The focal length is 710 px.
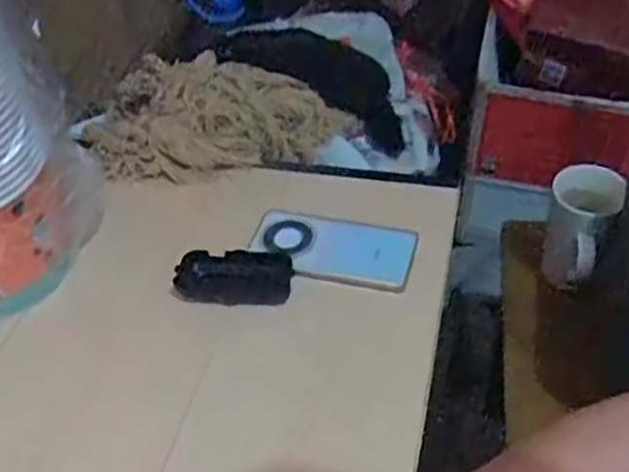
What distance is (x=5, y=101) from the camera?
1.888 feet

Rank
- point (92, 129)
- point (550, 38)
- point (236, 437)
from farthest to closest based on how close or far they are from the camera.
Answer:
point (550, 38) > point (92, 129) > point (236, 437)

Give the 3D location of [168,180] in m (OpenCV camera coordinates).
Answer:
(-0.164, -0.062, 0.811)

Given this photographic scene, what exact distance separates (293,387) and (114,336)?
0.182 m

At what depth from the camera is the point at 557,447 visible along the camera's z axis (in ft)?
1.236

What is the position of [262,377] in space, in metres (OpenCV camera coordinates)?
(-0.045, 0.122, 0.614)

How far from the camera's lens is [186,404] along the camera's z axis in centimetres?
59.6

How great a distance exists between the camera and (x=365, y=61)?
112.5 cm

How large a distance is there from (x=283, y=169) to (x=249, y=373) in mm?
272

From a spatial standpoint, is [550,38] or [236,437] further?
[550,38]

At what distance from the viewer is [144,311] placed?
0.681 metres

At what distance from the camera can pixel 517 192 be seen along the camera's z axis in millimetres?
1328

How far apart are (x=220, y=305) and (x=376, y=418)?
0.605 feet

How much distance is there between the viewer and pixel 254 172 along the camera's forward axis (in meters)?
0.802

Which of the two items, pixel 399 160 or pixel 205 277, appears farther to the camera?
pixel 399 160

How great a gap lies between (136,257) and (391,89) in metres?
0.533

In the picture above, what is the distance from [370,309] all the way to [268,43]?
2.216 feet

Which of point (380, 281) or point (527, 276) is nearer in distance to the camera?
point (380, 281)

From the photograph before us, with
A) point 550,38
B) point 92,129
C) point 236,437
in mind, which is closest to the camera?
point 236,437

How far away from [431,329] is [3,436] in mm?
375

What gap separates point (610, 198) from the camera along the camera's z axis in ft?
2.718

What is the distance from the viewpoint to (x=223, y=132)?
0.822 meters

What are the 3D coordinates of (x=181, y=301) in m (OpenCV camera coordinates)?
(-0.125, 0.062, 0.676)
